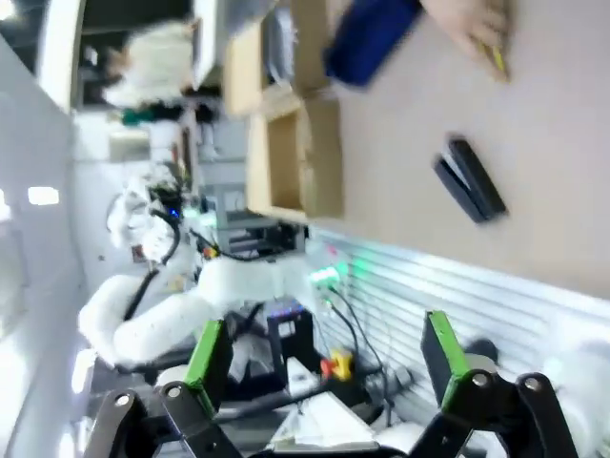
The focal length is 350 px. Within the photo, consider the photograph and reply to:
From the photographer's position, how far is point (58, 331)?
3.255 m

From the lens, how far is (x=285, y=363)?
2299 millimetres

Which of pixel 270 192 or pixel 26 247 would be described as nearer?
pixel 270 192

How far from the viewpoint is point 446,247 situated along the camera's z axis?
1.524 feet

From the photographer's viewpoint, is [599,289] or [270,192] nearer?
[599,289]

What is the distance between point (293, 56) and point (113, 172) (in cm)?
573.7

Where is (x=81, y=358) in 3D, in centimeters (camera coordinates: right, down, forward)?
(-298.4, 162.7, 376.0)

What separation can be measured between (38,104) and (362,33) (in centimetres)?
458.6

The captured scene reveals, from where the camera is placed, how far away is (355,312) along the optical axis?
0.955m

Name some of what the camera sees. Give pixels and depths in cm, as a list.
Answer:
- stapler [470, 180]: 38.6 cm

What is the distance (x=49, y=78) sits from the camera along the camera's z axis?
4166 mm

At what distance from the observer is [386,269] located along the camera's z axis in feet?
2.671

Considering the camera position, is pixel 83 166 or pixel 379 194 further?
pixel 83 166

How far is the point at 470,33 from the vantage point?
1.019 ft

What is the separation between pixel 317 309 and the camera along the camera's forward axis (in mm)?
1000

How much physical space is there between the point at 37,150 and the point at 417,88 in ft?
14.758

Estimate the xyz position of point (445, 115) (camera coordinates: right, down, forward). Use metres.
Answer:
(0.192, -0.165, 0.431)

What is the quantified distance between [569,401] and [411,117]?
0.445 m
